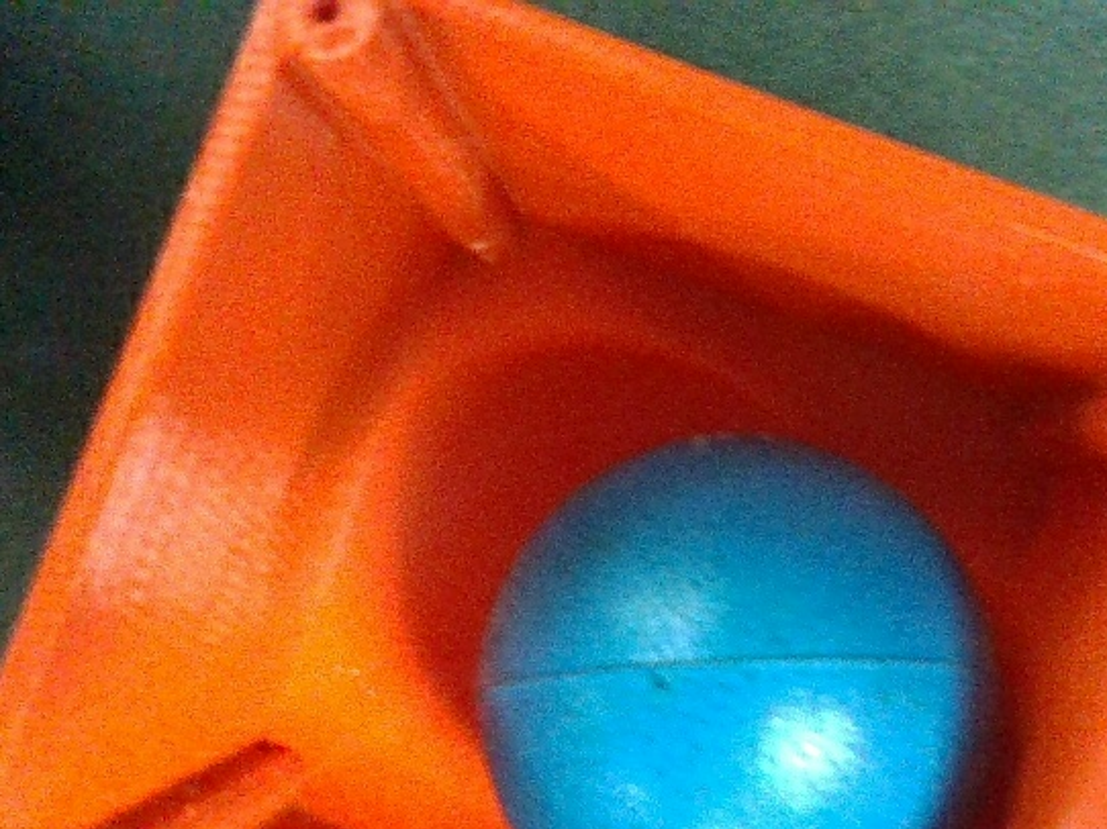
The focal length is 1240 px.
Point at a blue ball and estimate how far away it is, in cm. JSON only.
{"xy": [732, 678], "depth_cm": 12.2}
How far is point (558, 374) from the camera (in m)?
0.181
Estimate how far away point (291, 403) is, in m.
0.141
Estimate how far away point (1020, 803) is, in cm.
13.8
